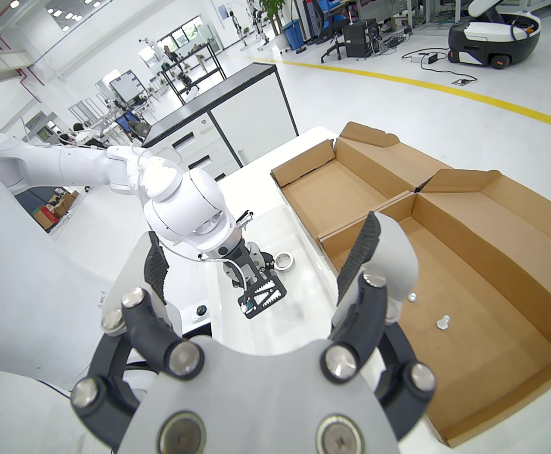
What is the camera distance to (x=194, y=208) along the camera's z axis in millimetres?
287

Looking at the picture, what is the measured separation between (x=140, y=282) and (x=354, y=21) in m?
4.397

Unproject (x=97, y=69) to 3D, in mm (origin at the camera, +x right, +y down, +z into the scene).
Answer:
(-3908, -3511, 4593)

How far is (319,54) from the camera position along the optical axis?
12.126 feet

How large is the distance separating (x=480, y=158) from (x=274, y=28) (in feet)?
17.322

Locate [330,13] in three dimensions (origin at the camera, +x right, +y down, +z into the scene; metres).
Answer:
(1.075, -3.412, 3.208)

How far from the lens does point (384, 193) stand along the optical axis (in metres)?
0.492

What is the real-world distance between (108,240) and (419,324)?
9.400 ft

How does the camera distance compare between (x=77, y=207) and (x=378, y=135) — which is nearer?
(x=378, y=135)

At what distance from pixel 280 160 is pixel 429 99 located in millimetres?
1868

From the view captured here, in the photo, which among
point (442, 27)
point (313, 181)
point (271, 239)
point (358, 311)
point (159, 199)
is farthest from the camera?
point (442, 27)

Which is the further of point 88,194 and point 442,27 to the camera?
point 88,194

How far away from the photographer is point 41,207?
3216mm

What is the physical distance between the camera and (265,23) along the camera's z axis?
4.879 m

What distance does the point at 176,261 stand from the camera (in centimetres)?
167.1

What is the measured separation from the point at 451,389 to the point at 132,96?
5884 mm

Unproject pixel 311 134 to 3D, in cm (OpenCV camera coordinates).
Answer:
(18.1, -33.7, 81.8)

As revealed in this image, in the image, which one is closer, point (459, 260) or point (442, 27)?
point (459, 260)

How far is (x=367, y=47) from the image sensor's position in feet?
9.065

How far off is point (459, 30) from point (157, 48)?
543.7 cm

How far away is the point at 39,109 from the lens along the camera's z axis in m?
4.570

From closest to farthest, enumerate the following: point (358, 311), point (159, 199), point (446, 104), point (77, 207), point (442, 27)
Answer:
point (358, 311) → point (159, 199) → point (446, 104) → point (442, 27) → point (77, 207)

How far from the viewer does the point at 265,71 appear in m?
0.925
